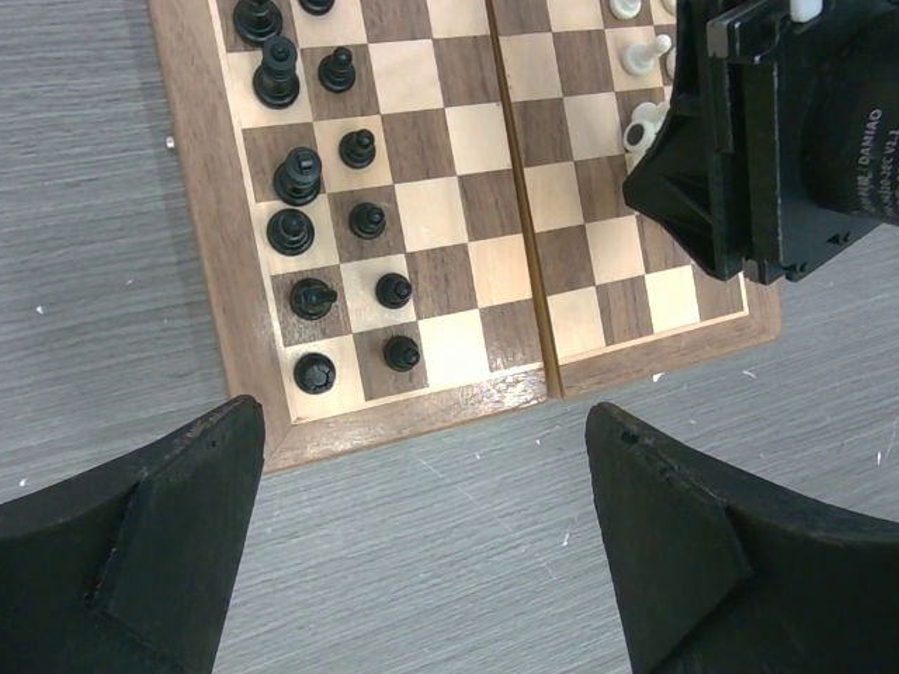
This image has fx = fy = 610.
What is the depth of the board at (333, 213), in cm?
27.1
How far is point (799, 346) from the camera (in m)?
0.374
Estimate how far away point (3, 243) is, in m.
0.247
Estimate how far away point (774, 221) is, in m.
0.184
